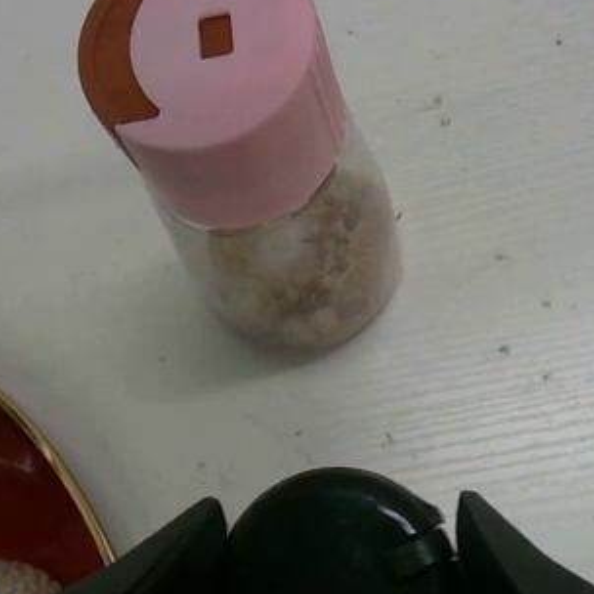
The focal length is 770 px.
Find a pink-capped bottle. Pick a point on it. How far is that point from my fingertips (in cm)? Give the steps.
Where the fingertips would meet: pixel (339, 513), depth ≈ 14.9 cm
Pink-capped bottle: pixel (208, 75), depth ≈ 14.1 cm
Forward = object depth - fingertip depth = 14.1 - 14.9 = -0.8 cm
Right of the fingertips ≈ -2.4 cm
Down from the fingertips ≈ -8.2 cm
Straight-line distance = sqrt(forward^2 + right^2 + down^2) = sqrt((-0.8)^2 + (-2.4)^2 + (-8.2)^2) = 8.6 cm
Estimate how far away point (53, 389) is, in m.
0.248
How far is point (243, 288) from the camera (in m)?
0.201
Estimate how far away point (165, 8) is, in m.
0.145
